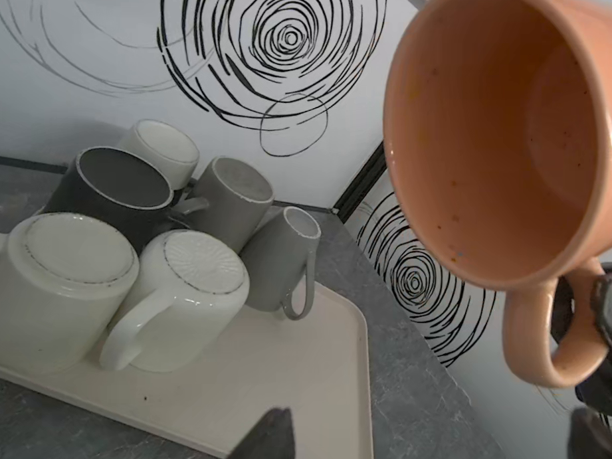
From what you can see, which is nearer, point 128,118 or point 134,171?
point 134,171

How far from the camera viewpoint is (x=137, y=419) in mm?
405

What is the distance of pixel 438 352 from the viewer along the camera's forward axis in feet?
2.584

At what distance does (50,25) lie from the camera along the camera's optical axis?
20.31 inches

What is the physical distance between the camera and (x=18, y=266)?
0.363 meters

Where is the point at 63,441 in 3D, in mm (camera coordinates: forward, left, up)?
(385, 156, -132)

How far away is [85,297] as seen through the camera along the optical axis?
1.220 ft

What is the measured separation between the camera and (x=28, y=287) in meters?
0.362

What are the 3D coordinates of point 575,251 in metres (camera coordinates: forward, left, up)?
(0.103, -0.069, -0.006)

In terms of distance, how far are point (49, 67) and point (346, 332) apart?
17.38 inches

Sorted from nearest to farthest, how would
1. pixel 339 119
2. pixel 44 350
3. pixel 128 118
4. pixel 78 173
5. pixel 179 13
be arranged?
pixel 44 350 → pixel 78 173 → pixel 179 13 → pixel 128 118 → pixel 339 119

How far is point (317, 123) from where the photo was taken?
76.6 cm

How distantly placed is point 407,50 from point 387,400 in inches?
20.52

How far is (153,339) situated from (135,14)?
33.0 cm

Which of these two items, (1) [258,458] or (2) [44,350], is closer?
(1) [258,458]

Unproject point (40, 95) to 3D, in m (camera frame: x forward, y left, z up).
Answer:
(0.559, 0.268, 0.138)

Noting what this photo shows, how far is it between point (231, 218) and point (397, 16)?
0.405 m

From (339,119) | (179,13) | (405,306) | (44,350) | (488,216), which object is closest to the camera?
(488,216)

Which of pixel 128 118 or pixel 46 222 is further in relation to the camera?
pixel 128 118

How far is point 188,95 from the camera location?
24.85 inches

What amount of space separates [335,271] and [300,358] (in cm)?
20.8

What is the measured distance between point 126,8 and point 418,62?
1.573 ft

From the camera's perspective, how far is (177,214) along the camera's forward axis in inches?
19.06
